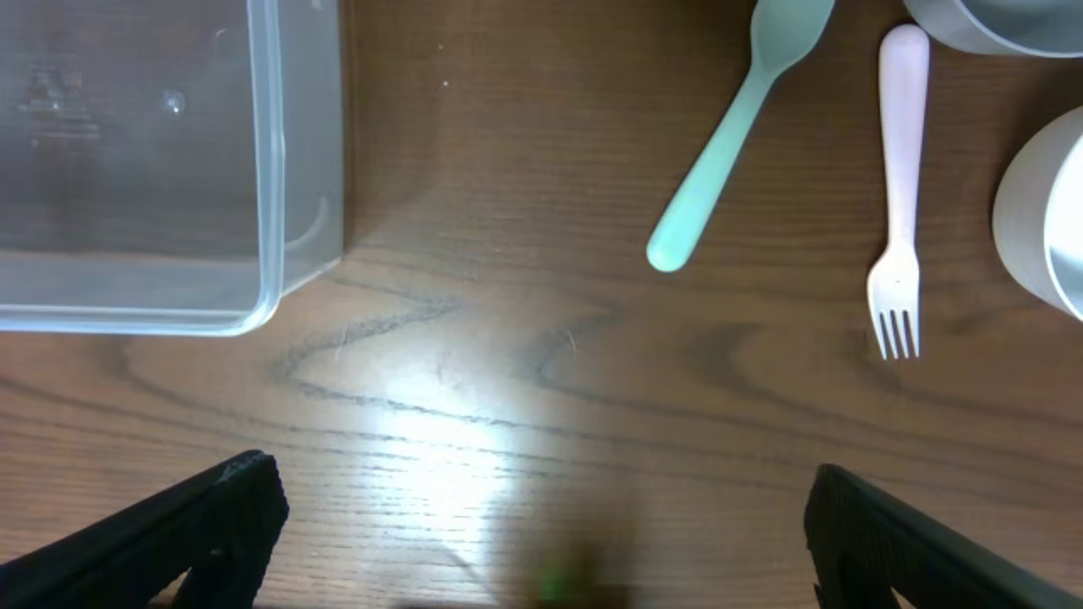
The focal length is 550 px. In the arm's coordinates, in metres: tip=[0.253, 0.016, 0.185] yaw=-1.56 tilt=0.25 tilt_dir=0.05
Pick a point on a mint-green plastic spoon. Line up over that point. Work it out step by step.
Mint-green plastic spoon: at (787, 32)
Where the gripper would land: (542, 303)
Error right in the picture: about 0.112 m
Error up in the picture: about 0.131 m
Picture right, in the arm's axes = (cos(yaw), sin(yaw)) = (cos(-1.56), sin(-1.56)) = (0.011, -1.000)
Picture up, in the arm's axes = (-sin(yaw), cos(yaw)) = (1.000, 0.011)
Move = error right * picture right + error up * picture up = 0.112 * (0.011, -1.000) + 0.131 * (1.000, 0.011) = (0.132, -0.111) m
Goal = tip + move = (0.253, 0.016) + (0.132, -0.111) = (0.385, -0.095) m
Length of the move = sqrt(0.132^2 + (-0.111)^2) = 0.172 m
Lined up before moving (within 0.02 m)? 0.172 >= 0.02, so no
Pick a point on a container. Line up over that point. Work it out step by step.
Container: at (171, 98)
Where the gripper would land: (542, 303)
Error right in the picture: about -0.187 m
Error up in the picture: about 0.103 m
Picture right, in the arm's axes = (cos(yaw), sin(yaw)) = (cos(-1.56), sin(-1.56)) = (0.011, -1.000)
Picture up, in the arm's axes = (-sin(yaw), cos(yaw)) = (1.000, 0.011)
Move = error right * picture right + error up * picture up = -0.187 * (0.011, -1.000) + 0.103 * (1.000, 0.011) = (0.101, 0.188) m
Goal = tip + move = (0.253, 0.016) + (0.101, 0.188) = (0.354, 0.204) m
Length of the move = sqrt(0.101^2 + 0.188^2) = 0.213 m
Lined up before moving (within 0.02 m)? 0.213 >= 0.02, so no
